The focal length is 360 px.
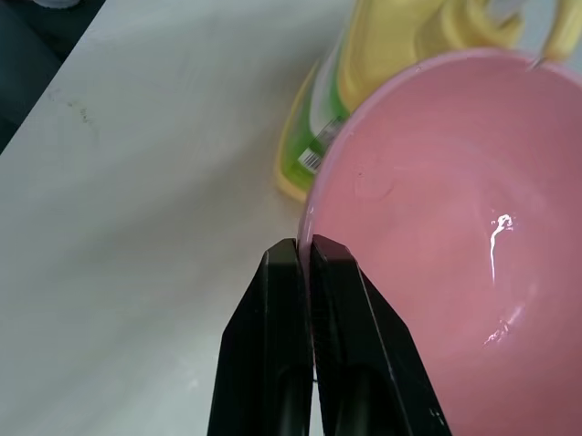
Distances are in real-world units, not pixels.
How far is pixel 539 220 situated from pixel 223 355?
14.0 centimetres

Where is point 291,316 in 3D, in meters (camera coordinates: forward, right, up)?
(0.066, 0.000, -0.018)

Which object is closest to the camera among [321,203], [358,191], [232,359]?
[232,359]

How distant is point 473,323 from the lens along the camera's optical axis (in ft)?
0.472

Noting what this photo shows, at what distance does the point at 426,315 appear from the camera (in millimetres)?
139

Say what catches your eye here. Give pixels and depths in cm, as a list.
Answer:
- bowl (456, 228): 14.2 cm

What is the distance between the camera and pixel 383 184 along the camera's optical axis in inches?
5.12

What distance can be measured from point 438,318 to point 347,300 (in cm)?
8.9

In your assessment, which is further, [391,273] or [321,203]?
[391,273]

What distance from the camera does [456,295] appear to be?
0.142 meters

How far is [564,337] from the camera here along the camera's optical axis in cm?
14.2

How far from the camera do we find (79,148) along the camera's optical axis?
0.862 ft

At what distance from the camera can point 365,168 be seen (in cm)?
12.2

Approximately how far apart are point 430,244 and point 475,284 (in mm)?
26

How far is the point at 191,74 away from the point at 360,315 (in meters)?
0.288

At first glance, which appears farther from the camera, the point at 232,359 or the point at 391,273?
the point at 391,273

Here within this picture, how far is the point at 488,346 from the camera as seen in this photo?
144mm

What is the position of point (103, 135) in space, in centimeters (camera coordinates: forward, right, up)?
(27.0, -14.2, 6.3)
